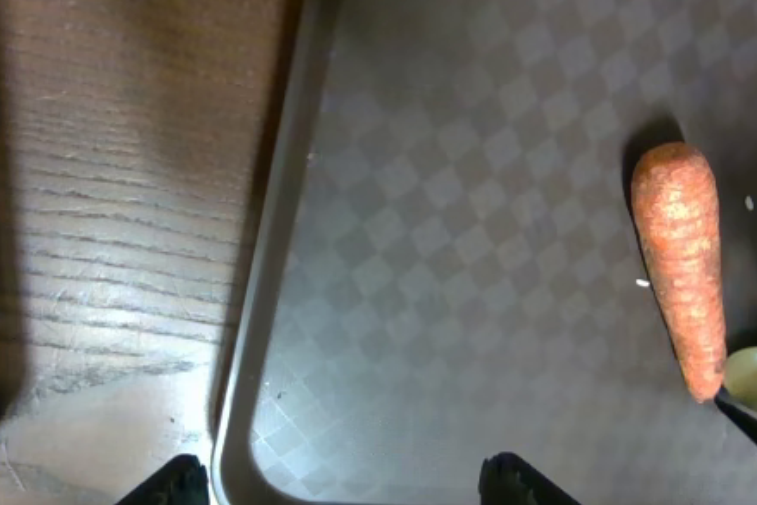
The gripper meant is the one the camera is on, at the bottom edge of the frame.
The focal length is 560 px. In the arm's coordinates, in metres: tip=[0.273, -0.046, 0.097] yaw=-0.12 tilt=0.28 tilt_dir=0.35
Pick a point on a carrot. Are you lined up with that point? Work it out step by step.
Carrot: pixel (675, 204)
Going straight down, the gripper lands at: (262, 291)
Gap right in the image ≈ 0.140 m
Gap up in the image ≈ 0.028 m
Image right, in the arm's axes = (cos(yaw), sin(yaw)) = (cos(-0.12), sin(-0.12)) = (0.993, -0.120)
Image up, in the arm's axes = (-sin(yaw), cos(yaw)) = (0.120, 0.993)
Move = gap right × image right + gap up × image up = 0.140 × (0.993, -0.120) + 0.028 × (0.120, 0.993) = (0.142, 0.011) m
New position = tip + move = (0.273, -0.046) + (0.142, 0.011) = (0.415, -0.035) m
Distance to move = √(0.142² + 0.011²) = 0.142 m
Lined up (within 0.02 m)? 0.142 ≥ 0.02, so no
